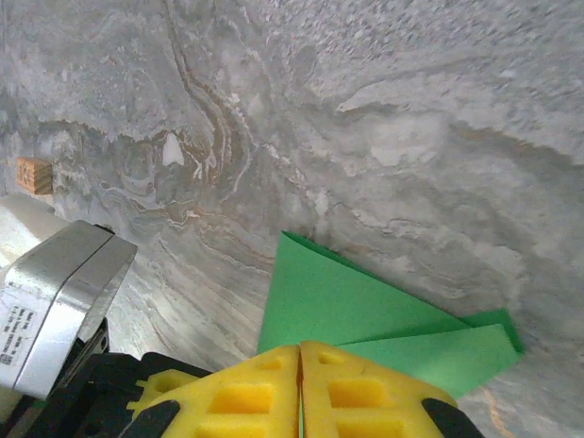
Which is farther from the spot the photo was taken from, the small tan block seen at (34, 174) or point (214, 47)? the small tan block seen at (34, 174)
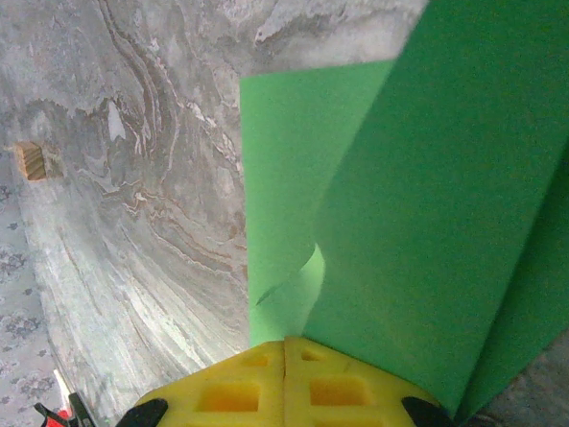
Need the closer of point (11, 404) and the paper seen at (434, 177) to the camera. the paper seen at (434, 177)
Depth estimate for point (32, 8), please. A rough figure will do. 25 cm
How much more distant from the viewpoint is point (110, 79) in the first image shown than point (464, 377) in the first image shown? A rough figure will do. 15 cm
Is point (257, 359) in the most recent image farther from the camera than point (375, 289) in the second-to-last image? no
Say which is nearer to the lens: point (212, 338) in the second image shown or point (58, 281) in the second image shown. point (212, 338) in the second image shown
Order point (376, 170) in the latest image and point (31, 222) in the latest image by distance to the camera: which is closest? point (376, 170) in the latest image
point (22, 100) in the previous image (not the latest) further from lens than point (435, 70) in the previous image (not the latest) yes
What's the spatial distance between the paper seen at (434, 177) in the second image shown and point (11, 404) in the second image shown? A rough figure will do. 82 cm
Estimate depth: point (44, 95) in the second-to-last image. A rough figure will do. 34 cm
